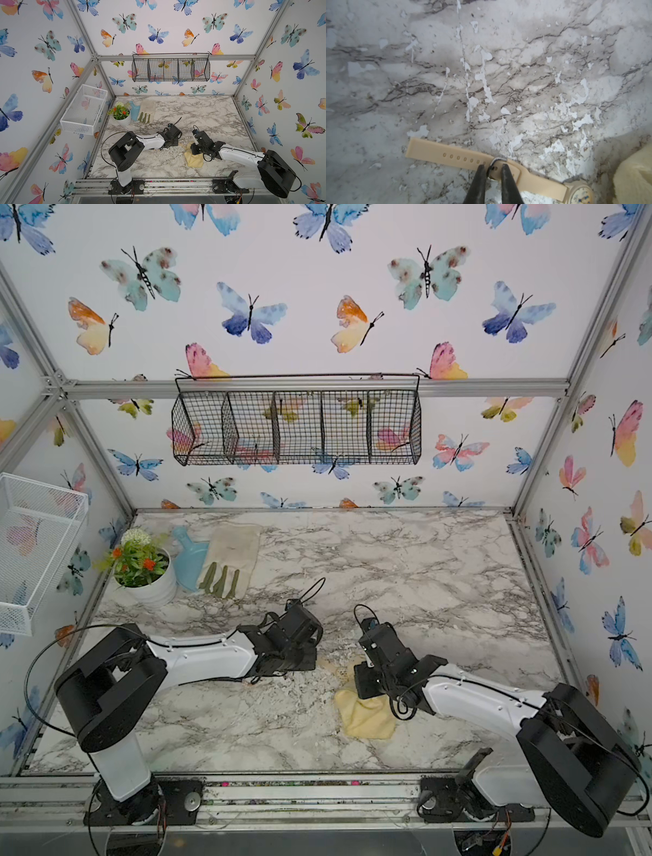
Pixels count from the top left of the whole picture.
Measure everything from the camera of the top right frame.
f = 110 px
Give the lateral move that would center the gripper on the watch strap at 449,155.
Left by 3.3 centimetres.
